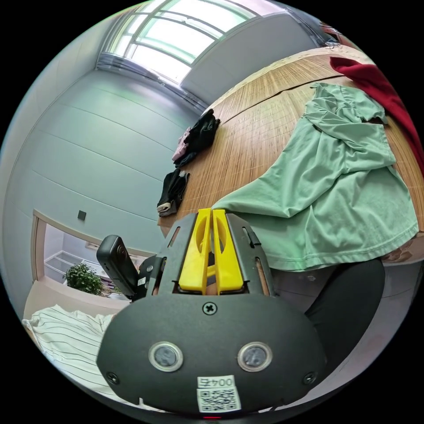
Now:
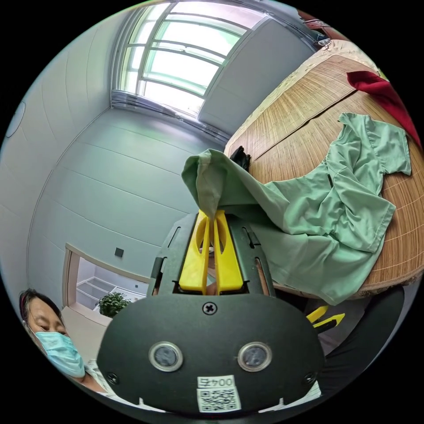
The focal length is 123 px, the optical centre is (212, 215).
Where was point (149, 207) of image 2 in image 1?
[116, 169]
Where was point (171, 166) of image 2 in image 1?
[144, 129]
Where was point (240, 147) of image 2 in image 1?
[212, 109]
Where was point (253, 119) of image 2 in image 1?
[233, 91]
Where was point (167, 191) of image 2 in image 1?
[136, 153]
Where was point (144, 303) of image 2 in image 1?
on the gripper
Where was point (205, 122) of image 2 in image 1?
[186, 89]
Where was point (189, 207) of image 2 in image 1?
[156, 171]
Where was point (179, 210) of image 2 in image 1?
[146, 174]
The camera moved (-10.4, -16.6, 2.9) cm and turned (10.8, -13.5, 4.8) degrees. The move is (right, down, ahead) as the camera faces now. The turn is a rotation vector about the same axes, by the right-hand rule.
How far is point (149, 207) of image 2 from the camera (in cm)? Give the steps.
Same point in image 1: (116, 169)
Lens distortion: too large to triangulate
Depth by eye ≈ 208.6 cm
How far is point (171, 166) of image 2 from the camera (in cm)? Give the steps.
Same point in image 1: (144, 129)
Lens distortion: too large to triangulate
Depth by eye ≈ 242.6 cm
